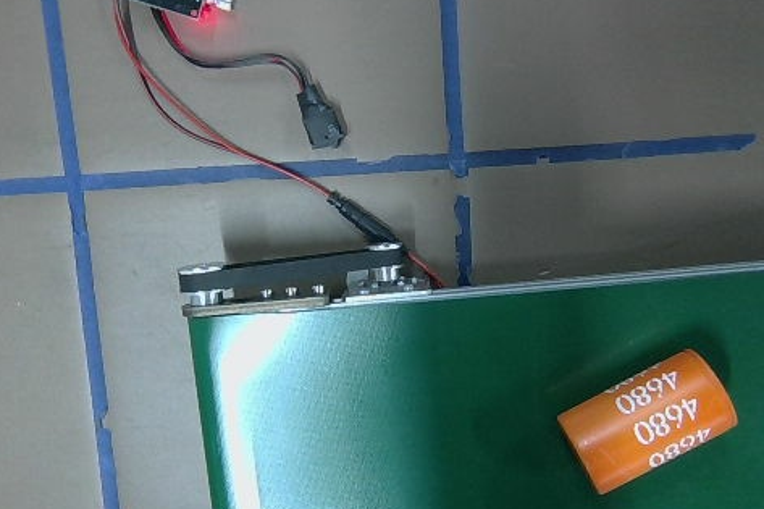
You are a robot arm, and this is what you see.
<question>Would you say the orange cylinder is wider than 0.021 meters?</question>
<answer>Yes</answer>
